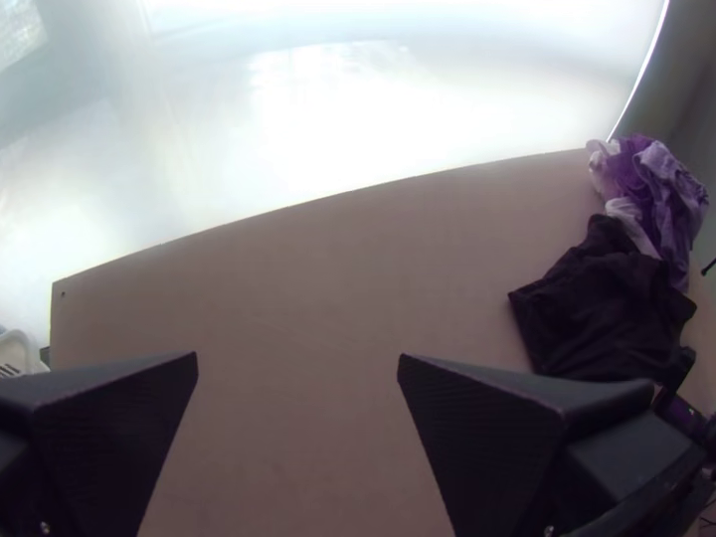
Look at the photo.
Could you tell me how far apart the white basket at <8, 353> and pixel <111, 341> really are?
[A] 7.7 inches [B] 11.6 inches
A
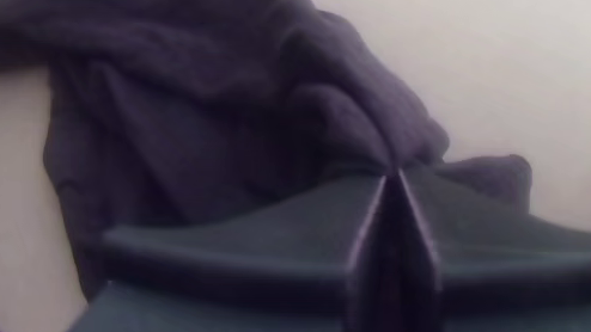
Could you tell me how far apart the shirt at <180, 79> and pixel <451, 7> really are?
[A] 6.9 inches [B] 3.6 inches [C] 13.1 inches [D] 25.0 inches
A
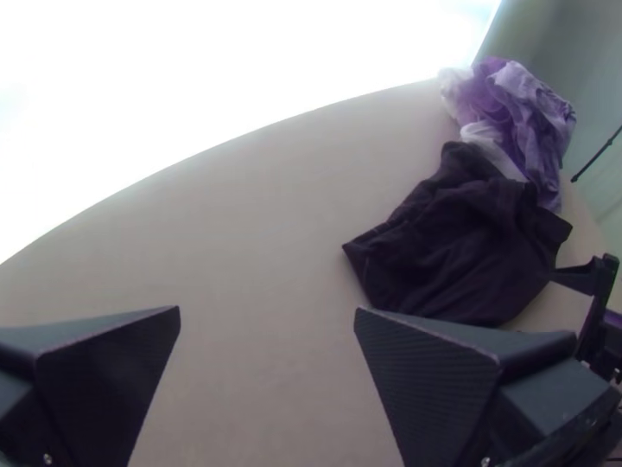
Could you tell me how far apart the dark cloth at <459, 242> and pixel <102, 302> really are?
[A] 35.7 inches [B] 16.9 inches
B
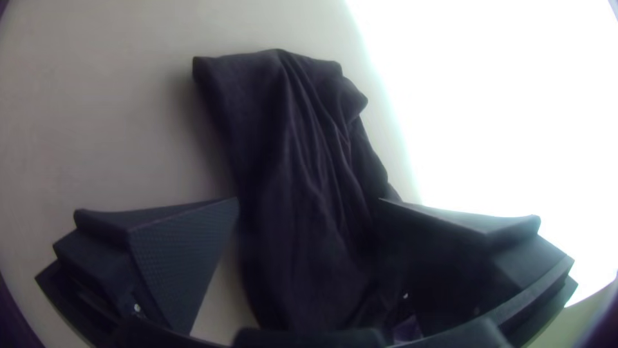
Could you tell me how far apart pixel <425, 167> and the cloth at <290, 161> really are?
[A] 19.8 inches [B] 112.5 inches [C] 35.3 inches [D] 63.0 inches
A
